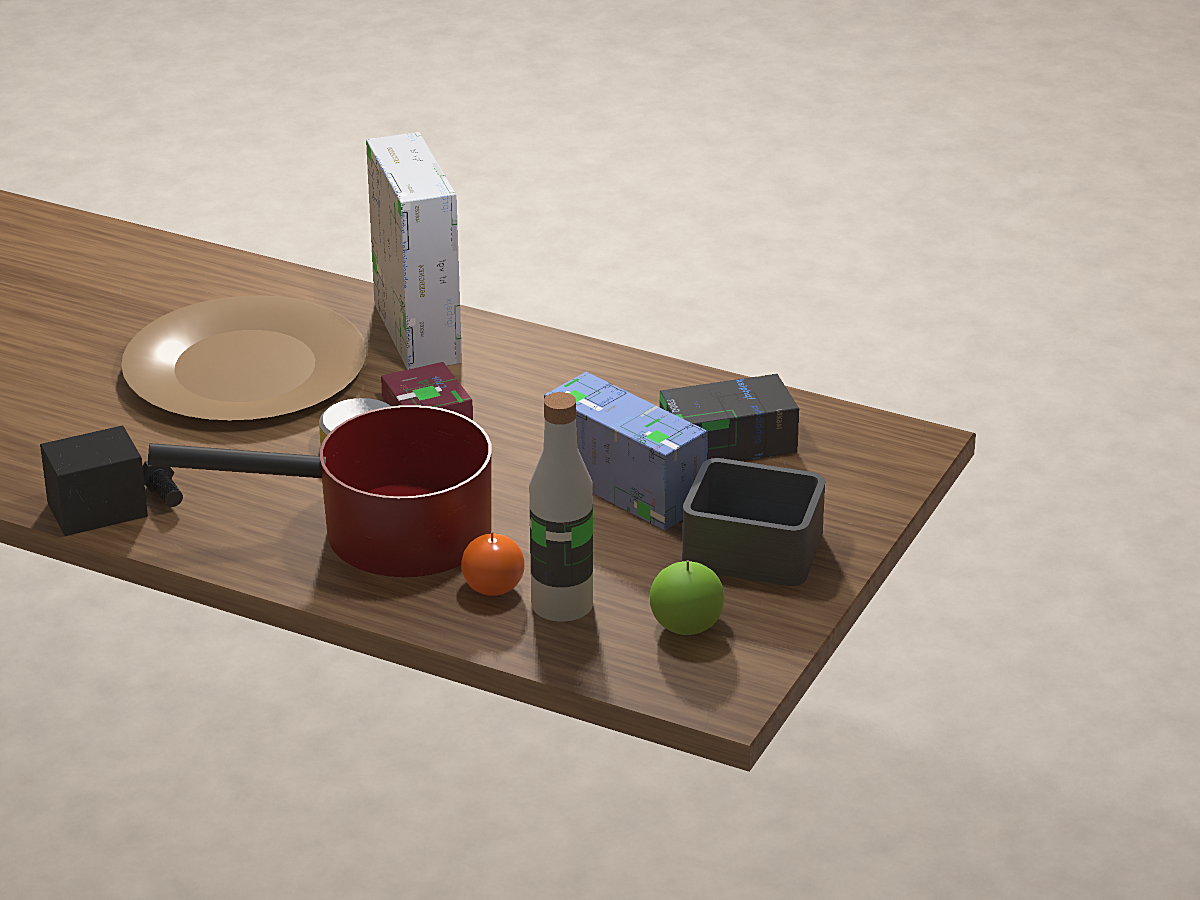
Estimate the depth separation of the plate @ (243, 357) relative to the bottle @ (561, 519).
Answer: ~0.47 m
the depth at the bin @ (754, 521)?
Answer: ~2.77 m
farther from camera: the bolt @ (162, 483) than point (807, 223)?
Answer: No
Which is the closer of the two, point (179, 491) or point (202, 873)?
Answer: Point (179, 491)
Kindly provide the distance between the bottle @ (561, 519) and the plate @ (243, 357).
Answer: ~0.62 m
Depth-wise, point (408, 461) or point (291, 786): which comes first?
Answer: Point (408, 461)
